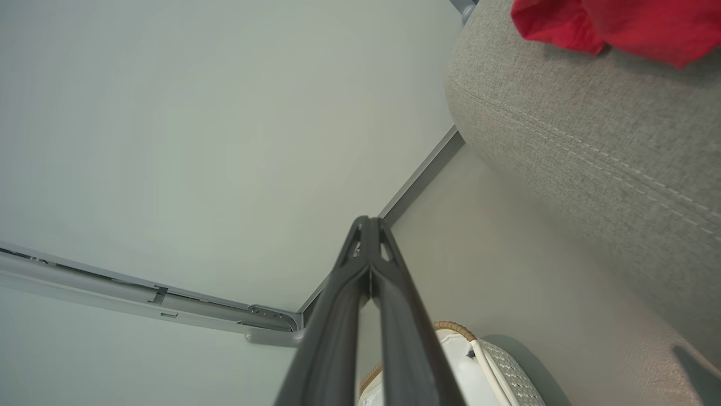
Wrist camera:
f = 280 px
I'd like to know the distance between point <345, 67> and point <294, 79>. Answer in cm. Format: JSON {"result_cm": 10.4}
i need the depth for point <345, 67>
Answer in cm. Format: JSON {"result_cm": 54.3}
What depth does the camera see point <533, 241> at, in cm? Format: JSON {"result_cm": 48.4}
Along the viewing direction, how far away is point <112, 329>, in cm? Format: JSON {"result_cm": 57.2}
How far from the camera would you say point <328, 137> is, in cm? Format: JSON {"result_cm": 61.6}
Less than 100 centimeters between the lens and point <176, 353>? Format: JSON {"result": true}
